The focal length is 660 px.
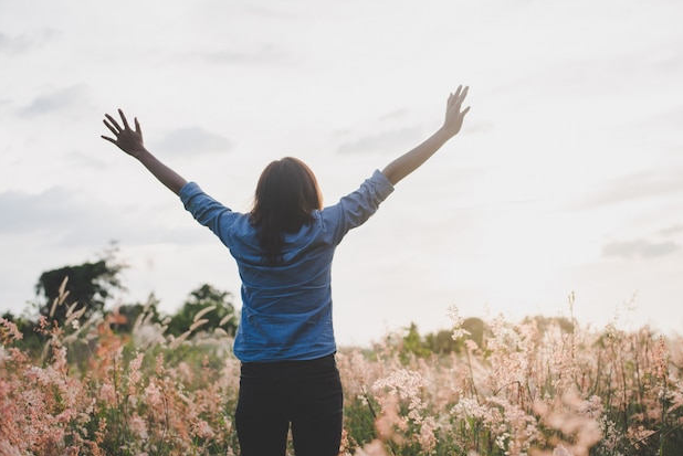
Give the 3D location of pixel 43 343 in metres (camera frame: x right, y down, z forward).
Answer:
(-4.57, 1.78, 10.14)

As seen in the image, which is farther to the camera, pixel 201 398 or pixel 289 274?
pixel 201 398

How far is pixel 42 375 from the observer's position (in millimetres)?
4307

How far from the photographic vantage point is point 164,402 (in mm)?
4849

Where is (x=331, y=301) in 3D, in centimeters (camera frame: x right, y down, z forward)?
(-5, 37, 326)

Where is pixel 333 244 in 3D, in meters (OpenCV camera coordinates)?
(-0.04, 0.08, 3.21)

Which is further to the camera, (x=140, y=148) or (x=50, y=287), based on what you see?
(x=50, y=287)

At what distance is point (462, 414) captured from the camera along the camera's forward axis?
160 inches

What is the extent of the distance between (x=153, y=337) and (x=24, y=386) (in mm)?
2674

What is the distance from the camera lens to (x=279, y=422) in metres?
3.14

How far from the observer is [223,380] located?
7067mm

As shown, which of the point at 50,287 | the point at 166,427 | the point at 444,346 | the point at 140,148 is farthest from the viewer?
the point at 50,287

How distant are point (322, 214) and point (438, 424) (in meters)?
2.39

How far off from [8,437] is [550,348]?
149 inches

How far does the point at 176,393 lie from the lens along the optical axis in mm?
5263

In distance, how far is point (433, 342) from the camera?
1313 cm

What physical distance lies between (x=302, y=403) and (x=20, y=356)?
3.14 m

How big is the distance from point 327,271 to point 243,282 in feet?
1.40

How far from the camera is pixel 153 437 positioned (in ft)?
17.0

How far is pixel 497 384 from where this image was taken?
4.12 metres

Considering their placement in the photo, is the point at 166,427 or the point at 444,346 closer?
the point at 166,427

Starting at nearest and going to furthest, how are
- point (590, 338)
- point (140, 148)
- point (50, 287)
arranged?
point (140, 148) < point (590, 338) < point (50, 287)

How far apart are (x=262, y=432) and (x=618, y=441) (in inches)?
101
